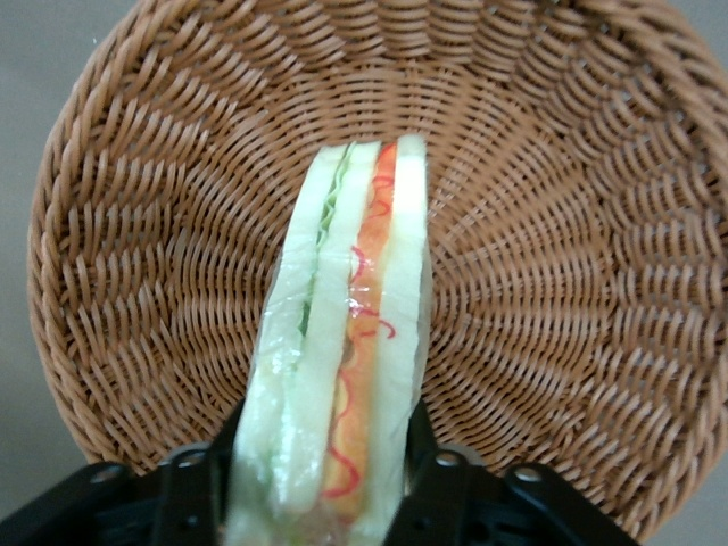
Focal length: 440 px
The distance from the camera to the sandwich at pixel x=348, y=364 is 135mm.
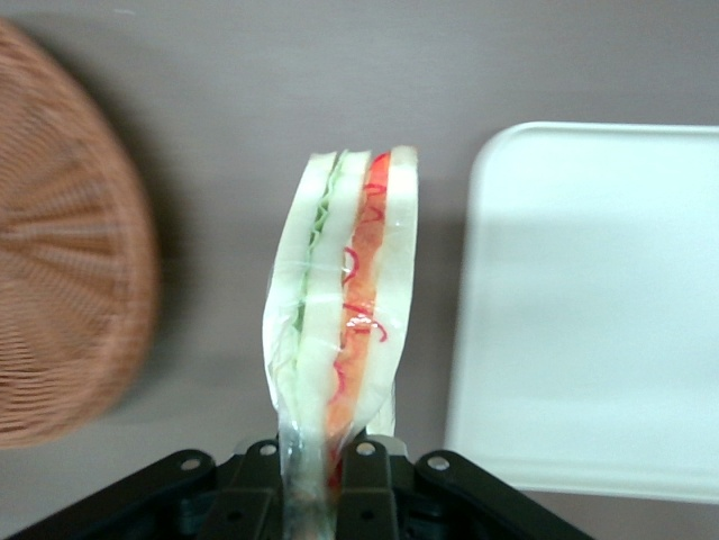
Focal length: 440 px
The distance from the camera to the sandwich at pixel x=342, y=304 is 132mm.
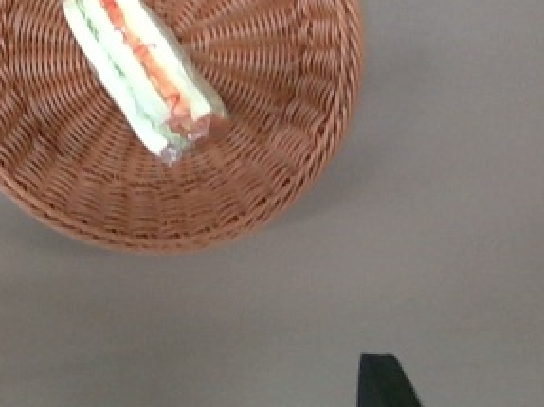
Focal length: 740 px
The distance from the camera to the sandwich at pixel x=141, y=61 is 460mm.
